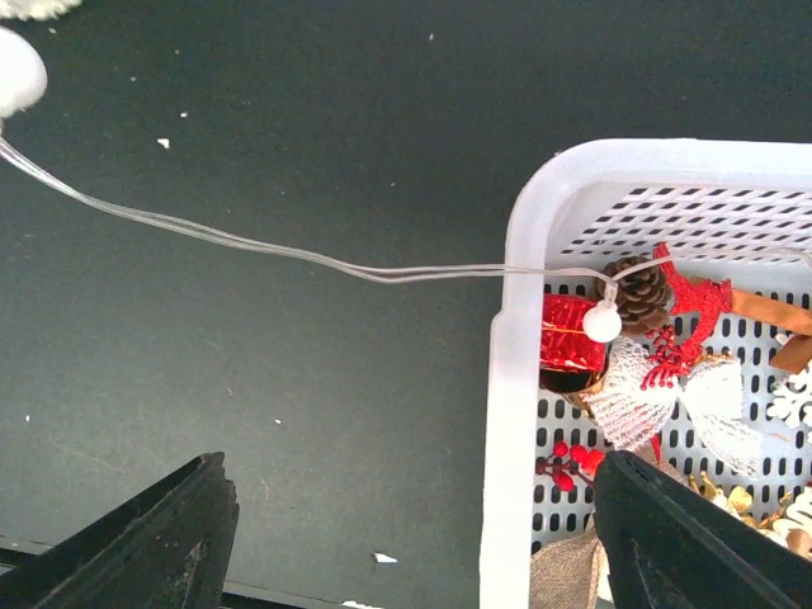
Q: gripper right or left of the red gift?
a. left
b. right
A: a
Q: So if the bulb at (602,320) were to go to where the red gift at (567,352) is, what's that move in the camera's left/right, up/down and forward/back? Use centimetres.
A: 1.3 centimeters to the left, 1.5 centimeters down, 0.6 centimeters forward.
